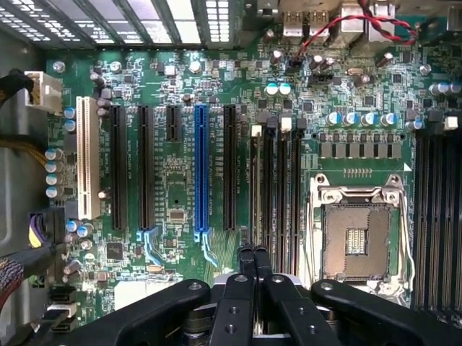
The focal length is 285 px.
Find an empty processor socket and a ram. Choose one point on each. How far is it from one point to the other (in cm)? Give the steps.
Empty processor socket: pixel (359, 237), depth ~ 21.3 cm
Ram: pixel (256, 180), depth ~ 20.9 cm
Difference across the image ~ 8.9 cm
Depth difference = 21.3 - 20.9 = 0.4 cm
Distance = sqrt(difference across the image**2 + depth difference**2) = sqrt(8.9**2 + 0.4**2) = 8.9 cm
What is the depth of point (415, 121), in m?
0.202
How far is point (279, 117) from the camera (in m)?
0.203
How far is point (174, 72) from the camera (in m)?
0.206
